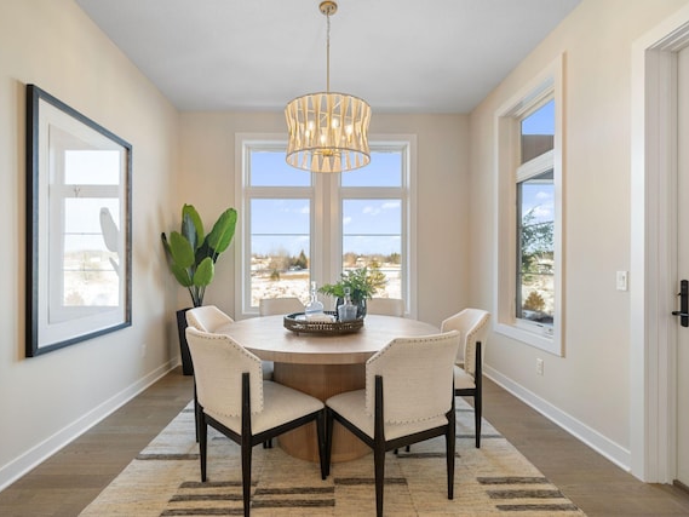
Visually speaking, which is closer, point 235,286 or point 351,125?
point 351,125

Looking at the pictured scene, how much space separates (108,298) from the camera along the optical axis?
9.49 ft

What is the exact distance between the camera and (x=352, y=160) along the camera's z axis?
323 cm

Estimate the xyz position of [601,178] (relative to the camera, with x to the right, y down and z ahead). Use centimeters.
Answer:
(156, -49, 249)

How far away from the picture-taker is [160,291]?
385 centimetres

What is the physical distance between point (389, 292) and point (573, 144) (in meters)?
2.42

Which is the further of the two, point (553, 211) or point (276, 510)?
point (553, 211)

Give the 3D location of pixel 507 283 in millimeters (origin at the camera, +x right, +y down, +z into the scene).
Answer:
(1522, 237, 3801)

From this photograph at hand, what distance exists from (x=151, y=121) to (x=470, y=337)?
3333mm

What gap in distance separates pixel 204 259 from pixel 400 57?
2.55m

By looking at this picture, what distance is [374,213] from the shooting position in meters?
4.62

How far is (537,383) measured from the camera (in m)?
3.15

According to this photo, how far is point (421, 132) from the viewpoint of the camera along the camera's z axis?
451cm

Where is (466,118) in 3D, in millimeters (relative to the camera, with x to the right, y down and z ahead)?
(1366, -1574, 4547)

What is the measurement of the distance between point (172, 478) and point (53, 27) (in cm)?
267

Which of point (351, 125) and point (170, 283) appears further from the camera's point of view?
point (170, 283)

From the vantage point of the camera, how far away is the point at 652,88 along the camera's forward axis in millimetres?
2105

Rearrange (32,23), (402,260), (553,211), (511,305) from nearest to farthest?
(32,23) → (553,211) → (511,305) → (402,260)

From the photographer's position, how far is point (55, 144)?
7.61 ft

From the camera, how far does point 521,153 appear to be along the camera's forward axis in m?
3.74

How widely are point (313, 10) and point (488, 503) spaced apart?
3.01 meters

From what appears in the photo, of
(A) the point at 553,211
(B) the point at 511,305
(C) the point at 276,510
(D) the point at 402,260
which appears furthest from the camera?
(D) the point at 402,260

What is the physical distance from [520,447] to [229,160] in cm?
375
